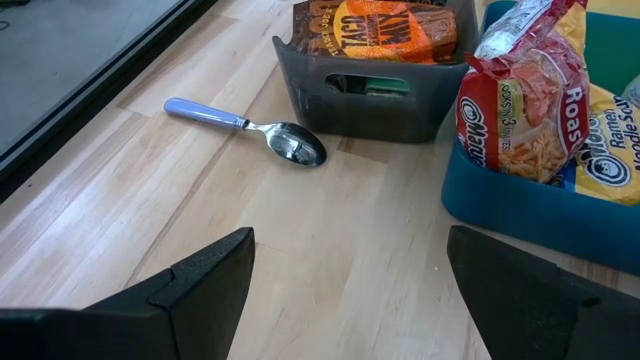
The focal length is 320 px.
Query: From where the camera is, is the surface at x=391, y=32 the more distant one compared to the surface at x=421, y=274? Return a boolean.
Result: true
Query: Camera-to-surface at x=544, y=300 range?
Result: ~2.6 inches
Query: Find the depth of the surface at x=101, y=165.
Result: ~10.6 inches
